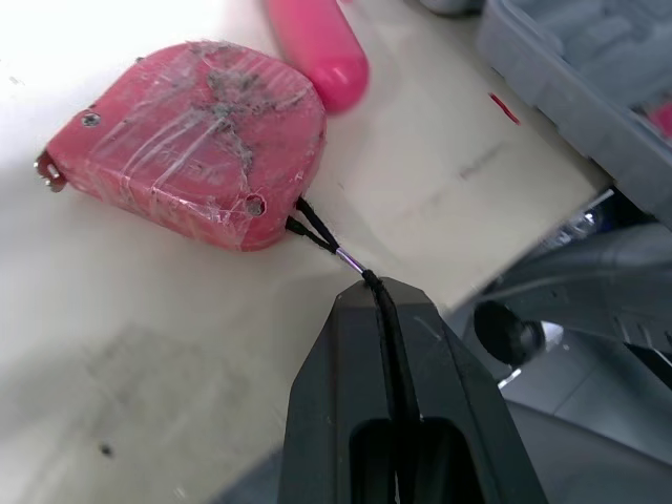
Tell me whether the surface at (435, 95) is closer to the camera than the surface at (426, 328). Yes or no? No.
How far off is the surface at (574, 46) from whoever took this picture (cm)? About 15.5 centimetres.
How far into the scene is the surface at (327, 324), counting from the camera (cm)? About 8.6 centimetres.
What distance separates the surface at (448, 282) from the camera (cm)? About 11.2 centimetres.
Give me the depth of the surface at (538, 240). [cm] About 12.2 centimetres.
